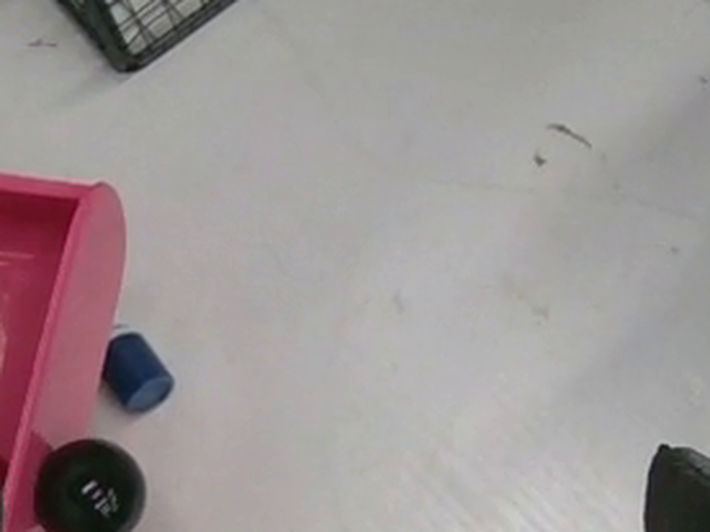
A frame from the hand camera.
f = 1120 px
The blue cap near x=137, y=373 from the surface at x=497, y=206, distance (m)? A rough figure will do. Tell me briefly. 0.15 meters
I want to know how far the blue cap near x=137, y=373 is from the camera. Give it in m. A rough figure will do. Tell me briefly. About 0.39 meters from the camera.
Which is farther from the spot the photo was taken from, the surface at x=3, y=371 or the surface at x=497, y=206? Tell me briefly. That's the surface at x=497, y=206.
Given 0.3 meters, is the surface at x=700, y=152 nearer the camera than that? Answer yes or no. no
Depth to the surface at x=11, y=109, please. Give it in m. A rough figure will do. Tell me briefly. 0.45 meters, roughly.
